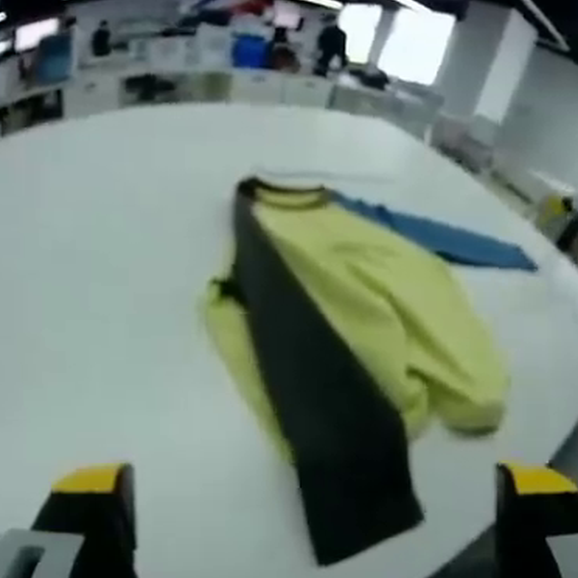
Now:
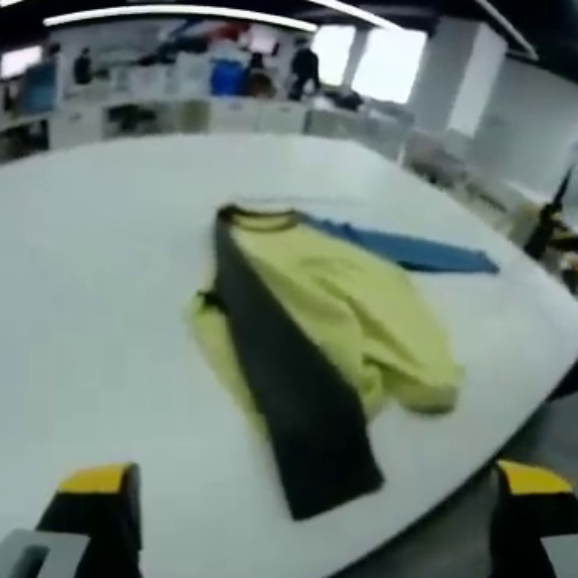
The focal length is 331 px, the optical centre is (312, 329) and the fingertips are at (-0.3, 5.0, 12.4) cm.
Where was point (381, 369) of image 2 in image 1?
[426, 382]
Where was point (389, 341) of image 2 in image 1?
[434, 348]
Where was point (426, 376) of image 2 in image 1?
[475, 393]
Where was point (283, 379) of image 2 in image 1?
[312, 393]
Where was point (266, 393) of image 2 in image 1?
[291, 411]
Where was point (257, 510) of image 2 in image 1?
[277, 549]
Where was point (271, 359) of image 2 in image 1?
[296, 367]
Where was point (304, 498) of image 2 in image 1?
[331, 540]
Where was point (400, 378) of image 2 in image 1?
[445, 394]
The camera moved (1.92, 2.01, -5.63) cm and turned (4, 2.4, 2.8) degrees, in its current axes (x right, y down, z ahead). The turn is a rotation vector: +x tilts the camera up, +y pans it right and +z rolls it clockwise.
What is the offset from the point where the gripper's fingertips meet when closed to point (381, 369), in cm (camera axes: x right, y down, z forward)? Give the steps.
In image 1: (426, 382)
Lens distortion: too large to triangulate
Depth ≈ 33.7 cm
Right of the camera ≈ 7.2 cm
Down from the camera ≈ 4.1 cm
From the fingertips = (right, down, depth) - fingertips = (7.2, 4.1, 33.7) - (-0.3, 5.0, 12.4) = (7.5, -0.9, 21.3) cm
Between the fingers? no
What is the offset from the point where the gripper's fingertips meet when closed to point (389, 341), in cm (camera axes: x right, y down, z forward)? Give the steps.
In image 1: (434, 348)
Lens distortion: too large to triangulate
Depth ≈ 36.6 cm
Right of the camera ≈ 8.7 cm
Down from the camera ≈ 1.3 cm
From the fingertips = (right, down, depth) - fingertips = (8.7, 1.3, 36.6) - (-0.3, 5.0, 12.4) = (9.0, -3.7, 24.2) cm
Between the fingers? no
